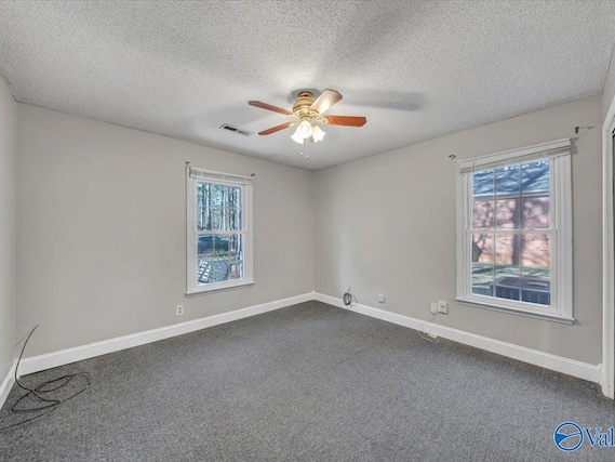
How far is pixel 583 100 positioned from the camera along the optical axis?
7.40ft

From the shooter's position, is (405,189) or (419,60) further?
(405,189)

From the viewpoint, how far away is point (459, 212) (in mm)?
3052

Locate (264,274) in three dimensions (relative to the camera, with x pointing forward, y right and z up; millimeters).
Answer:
(4354, -659, -675)

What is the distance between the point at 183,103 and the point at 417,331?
3.57 metres

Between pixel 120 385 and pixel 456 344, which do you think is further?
pixel 456 344

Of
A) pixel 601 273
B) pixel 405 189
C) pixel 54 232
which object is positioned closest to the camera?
pixel 601 273

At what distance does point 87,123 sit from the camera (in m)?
2.89

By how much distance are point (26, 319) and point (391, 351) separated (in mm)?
3441

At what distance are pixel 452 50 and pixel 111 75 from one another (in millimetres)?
2396

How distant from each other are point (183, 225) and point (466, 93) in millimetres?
3326

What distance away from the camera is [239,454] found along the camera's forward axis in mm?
1602

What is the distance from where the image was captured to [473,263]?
118 inches

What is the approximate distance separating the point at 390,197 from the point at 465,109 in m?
1.46

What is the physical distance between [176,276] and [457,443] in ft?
10.5

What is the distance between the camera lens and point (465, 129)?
9.80 feet

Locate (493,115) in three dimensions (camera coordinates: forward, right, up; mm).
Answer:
(2623, 1832, 1135)

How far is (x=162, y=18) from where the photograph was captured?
5.09 ft

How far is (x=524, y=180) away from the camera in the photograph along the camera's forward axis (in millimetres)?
2632

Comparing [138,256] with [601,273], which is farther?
[138,256]

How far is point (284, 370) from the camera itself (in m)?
2.55

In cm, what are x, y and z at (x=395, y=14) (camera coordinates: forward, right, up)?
(146, 47, 116)

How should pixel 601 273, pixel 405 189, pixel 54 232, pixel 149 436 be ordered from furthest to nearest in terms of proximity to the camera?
1. pixel 405 189
2. pixel 54 232
3. pixel 601 273
4. pixel 149 436
